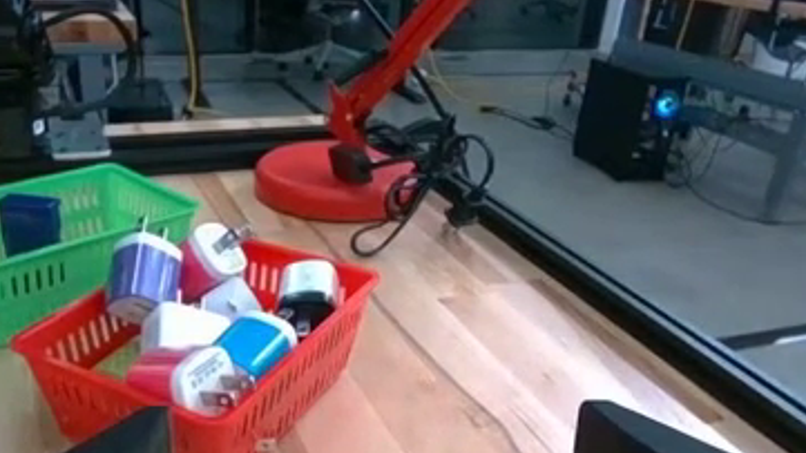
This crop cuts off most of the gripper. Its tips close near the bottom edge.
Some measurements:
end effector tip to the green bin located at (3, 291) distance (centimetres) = 33.6
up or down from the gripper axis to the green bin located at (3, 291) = down
